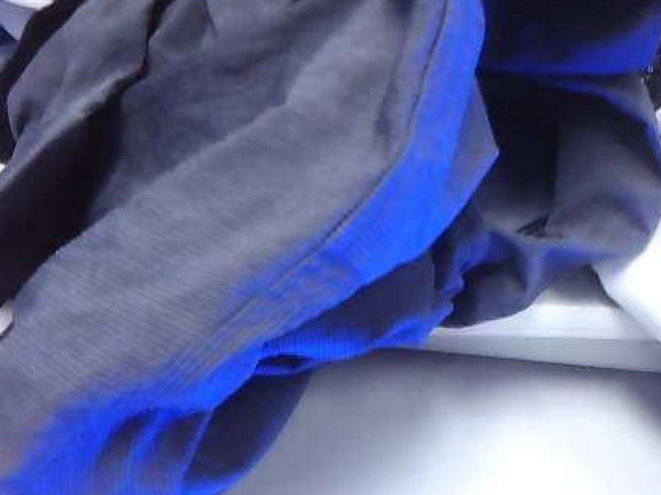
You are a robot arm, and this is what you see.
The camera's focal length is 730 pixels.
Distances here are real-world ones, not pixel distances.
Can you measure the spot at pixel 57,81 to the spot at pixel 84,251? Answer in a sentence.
The straight-line distance between the spot at pixel 57,81 and the spot at pixel 84,251 is 18.0 centimetres.
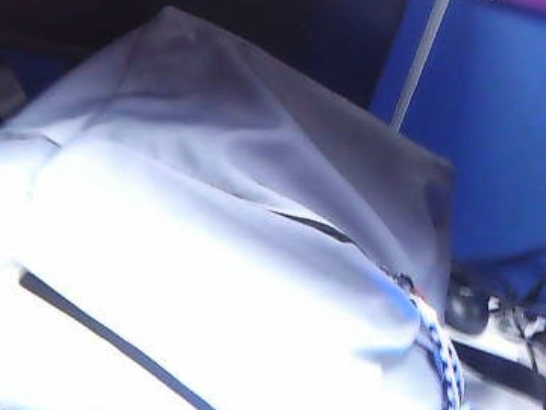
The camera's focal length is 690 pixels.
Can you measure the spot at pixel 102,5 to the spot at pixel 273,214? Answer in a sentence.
The straight-line distance between the spot at pixel 102,5 and the spot at pixel 273,214 is 27.1 centimetres.
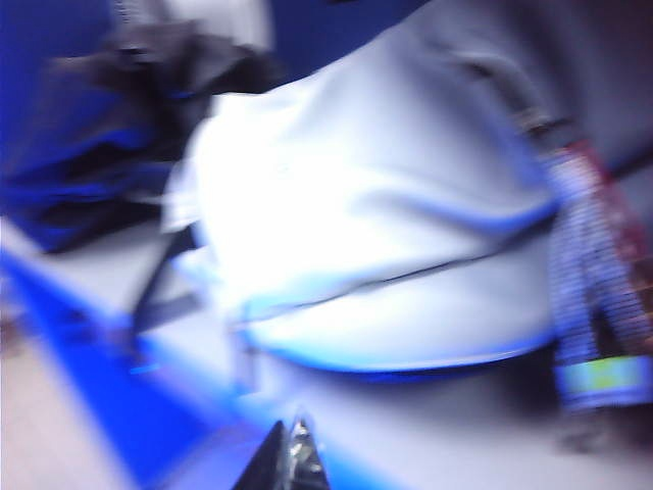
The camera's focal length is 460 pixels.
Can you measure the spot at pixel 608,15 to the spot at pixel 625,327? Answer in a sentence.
The straight-line distance between the spot at pixel 608,15 and the spot at pixel 625,327 is 16.5 centimetres.
